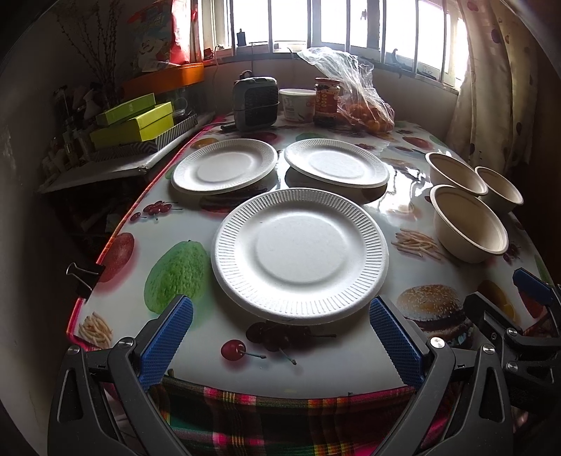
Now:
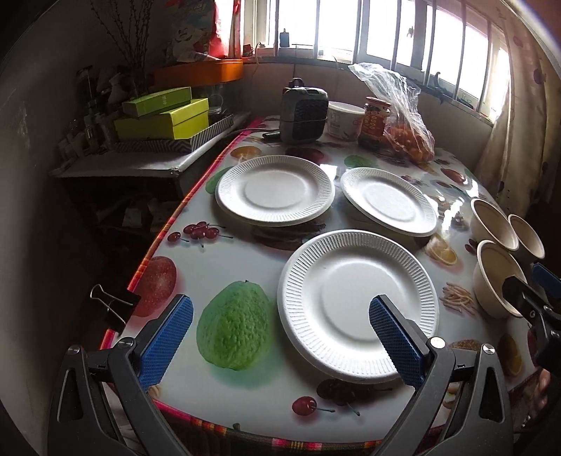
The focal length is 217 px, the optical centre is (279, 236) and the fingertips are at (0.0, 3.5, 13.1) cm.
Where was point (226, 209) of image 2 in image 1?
[179, 188]
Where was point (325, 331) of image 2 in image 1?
[257, 276]
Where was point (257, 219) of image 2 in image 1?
[203, 190]
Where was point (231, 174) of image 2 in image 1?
[186, 161]
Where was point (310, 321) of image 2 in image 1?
[242, 269]
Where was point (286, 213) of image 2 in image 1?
[230, 183]
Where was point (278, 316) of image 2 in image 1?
[211, 266]
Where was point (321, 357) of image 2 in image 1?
[250, 299]
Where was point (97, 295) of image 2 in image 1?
[72, 271]
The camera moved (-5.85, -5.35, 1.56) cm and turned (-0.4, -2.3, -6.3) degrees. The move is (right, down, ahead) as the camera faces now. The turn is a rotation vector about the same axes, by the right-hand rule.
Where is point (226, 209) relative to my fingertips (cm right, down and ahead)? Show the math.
Same point in image 1: (179, 188)
Lens distortion: too large to triangulate
Estimated depth ≈ 27.6 cm
Right of the camera ≈ -6.9 cm
Down from the camera ≈ -3.5 cm
From the fingertips = (right, down, depth) − fingertips = (-6.9, -3.5, 27.6) − (0.0, 3.5, 13.1) = (-6.9, -7.0, 14.5) cm
Would the fingertips close on that exact spot? no
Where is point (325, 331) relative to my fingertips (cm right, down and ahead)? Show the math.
Same point in image 1: (257, 276)
Lens distortion: too large to triangulate
Estimated depth ≈ 17.6 cm
Right of the camera ≈ 4.1 cm
Down from the camera ≈ 8.4 cm
From the fingertips = (right, down, depth) − fingertips = (4.1, 8.4, 17.6) − (0.0, 3.5, 13.1) = (4.1, 4.9, 4.5) cm
Would the fingertips close on that exact spot? no
